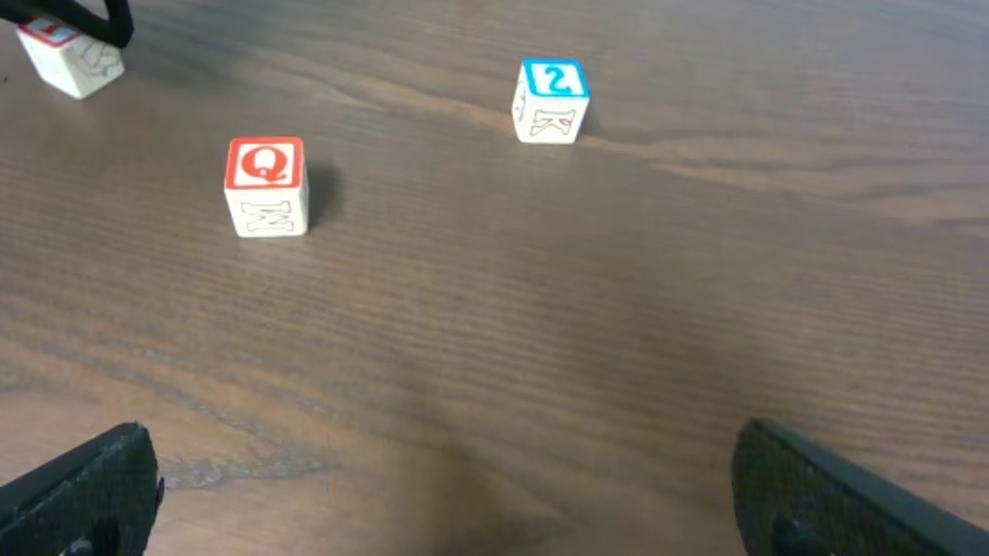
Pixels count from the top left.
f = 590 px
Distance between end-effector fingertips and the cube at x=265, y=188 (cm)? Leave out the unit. 16.5
